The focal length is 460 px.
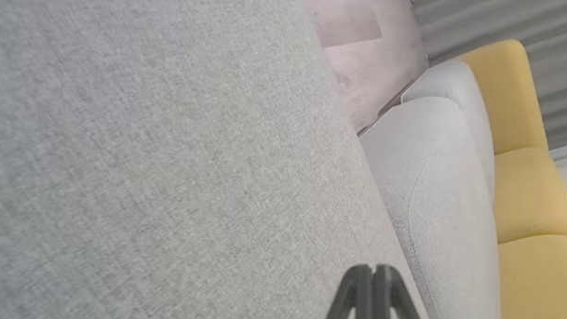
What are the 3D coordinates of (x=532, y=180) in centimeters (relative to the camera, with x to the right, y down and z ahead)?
(116.1, 8.2, 199.5)

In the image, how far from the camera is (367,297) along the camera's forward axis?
8.6 centimetres

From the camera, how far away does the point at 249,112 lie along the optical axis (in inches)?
9.49

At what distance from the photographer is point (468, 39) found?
129.66 inches

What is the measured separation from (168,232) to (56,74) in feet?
0.193

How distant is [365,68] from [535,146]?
1.317 meters

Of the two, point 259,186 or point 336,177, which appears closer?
point 259,186

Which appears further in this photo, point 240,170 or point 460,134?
point 460,134

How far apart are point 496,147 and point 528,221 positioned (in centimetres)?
105.5

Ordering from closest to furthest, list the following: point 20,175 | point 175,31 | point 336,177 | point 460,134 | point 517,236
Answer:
point 20,175 → point 175,31 → point 336,177 → point 460,134 → point 517,236

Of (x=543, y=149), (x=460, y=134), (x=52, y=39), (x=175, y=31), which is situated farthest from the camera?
(x=543, y=149)

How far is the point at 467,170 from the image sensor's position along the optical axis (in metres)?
1.056

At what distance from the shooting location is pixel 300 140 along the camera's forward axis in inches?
11.01

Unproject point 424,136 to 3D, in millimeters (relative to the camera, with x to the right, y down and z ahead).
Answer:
(309, -55, 996)

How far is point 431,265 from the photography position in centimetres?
62.2

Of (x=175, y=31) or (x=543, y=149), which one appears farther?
(x=543, y=149)

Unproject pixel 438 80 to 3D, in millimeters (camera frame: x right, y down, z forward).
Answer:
(645, -336, 1910)

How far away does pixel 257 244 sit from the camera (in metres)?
0.207

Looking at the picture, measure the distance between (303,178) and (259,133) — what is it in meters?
0.039

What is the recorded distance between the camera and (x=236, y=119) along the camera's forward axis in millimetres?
228

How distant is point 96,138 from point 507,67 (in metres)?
2.747

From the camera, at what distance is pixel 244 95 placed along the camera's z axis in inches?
9.53

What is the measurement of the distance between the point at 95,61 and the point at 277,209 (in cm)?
10.0
